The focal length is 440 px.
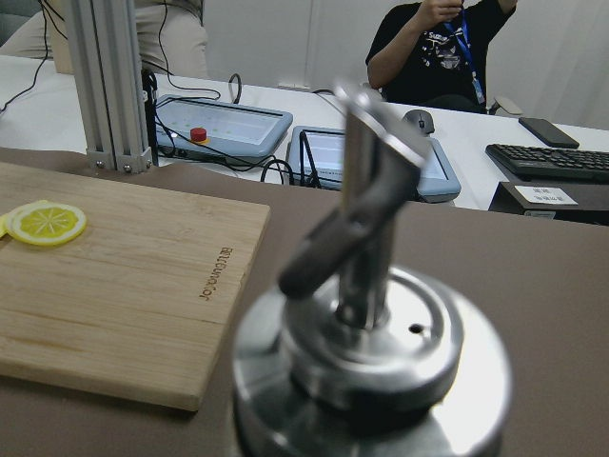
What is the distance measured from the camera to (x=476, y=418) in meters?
0.173

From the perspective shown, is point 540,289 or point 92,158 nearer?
point 540,289

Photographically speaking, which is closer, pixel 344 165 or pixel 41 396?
pixel 344 165

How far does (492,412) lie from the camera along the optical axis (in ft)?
0.586

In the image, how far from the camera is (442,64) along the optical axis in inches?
62.32

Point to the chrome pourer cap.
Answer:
(366,351)

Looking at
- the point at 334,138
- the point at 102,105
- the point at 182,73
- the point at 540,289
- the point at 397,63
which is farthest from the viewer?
the point at 397,63

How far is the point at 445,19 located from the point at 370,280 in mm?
1492

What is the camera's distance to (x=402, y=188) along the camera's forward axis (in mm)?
147

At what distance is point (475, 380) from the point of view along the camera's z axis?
188 millimetres

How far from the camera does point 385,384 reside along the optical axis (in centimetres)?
16.2

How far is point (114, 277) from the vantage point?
14.31 inches

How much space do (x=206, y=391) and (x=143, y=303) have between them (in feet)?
0.292

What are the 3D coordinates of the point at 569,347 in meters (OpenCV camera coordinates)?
(0.224, 0.103, 0.373)

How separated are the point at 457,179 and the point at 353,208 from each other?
2.167ft

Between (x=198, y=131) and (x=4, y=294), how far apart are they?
1.633ft

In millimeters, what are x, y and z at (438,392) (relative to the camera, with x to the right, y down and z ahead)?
(51, 64, 170)

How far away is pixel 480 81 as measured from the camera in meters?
1.647
